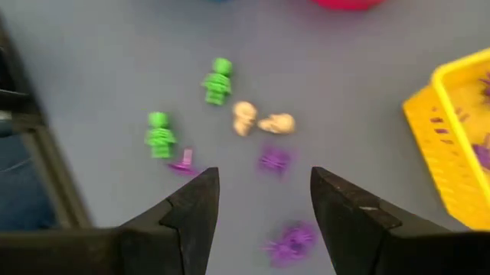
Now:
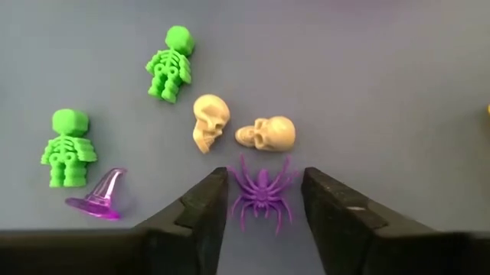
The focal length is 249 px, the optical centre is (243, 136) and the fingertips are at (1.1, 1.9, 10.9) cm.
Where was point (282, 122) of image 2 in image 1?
[287, 118]
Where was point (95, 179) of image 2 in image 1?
[178, 152]
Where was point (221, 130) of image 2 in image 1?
[252, 122]
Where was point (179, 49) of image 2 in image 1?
[224, 73]
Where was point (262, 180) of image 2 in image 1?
[274, 151]
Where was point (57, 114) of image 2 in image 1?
[151, 115]
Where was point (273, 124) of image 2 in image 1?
[281, 119]
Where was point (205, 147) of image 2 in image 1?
[243, 133]
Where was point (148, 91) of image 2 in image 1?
[205, 99]
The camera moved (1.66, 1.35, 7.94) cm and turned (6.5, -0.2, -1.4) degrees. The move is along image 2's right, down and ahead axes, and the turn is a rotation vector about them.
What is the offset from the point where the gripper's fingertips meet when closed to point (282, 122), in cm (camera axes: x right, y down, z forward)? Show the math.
Match in image 1: (287, 118)
Lens distortion: small
With the camera's turn undone = (287, 118) rotated by (-6.5, 0.2, 1.4) degrees = (288, 147)
Disparity in y = 147 - 122 = 25 px
Pixels from centre = 147 - 136 = 11 px
Depth = (focal length * move down - pixels from centre * move ahead) / disparity = (249 * 1.35 - 11 * 7.94) / 25 = (336.15 - 87.34) / 25 = 248.81 / 25 = 10.0 cm
Right of the camera = (x - centre x) * depth / focal length = (282 - 243) * 10.0 / 249 = 1.6 cm
Down from the camera = (y - centre y) * depth / focal length = (122 - 136) * 10.0 / 249 = -0.6 cm
From the fingertips = (right, down, depth) - fingertips = (1.6, -0.6, 10.0) - (1.1, 1.9, 10.9) = (0.5, -2.5, -0.9) cm
Between the fingers? no
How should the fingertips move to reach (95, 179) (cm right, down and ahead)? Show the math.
Match in image 1: (178, 152)
Lens distortion: small
With the camera's turn undone = (178, 152) rotated by (-6.5, 0.2, 1.4) degrees = (177, 179)
Disparity in x = 177 - 95 = 82 px
Pixels from centre = 177 - 243 = -66 px
Depth = (focal length * move right - pixels from centre * move ahead) / disparity = (249 * 1.66 - (-66) * 7.94) / 82 = (413.34 - (-524.04)) / 82 = 937.38 / 82 = 11.4 cm
Right of the camera = (x - centre x) * depth / focal length = (95 - 243) * 11.4 / 249 = -6.8 cm
Down from the camera = (y - centre y) * depth / focal length = (179 - 136) * 11.4 / 249 = 2.0 cm
From the fingertips = (right, down, depth) - fingertips = (-6.8, 2.0, 11.4) - (1.1, 1.9, 10.9) = (-7.9, 0.1, 0.5) cm
Between the fingers? no
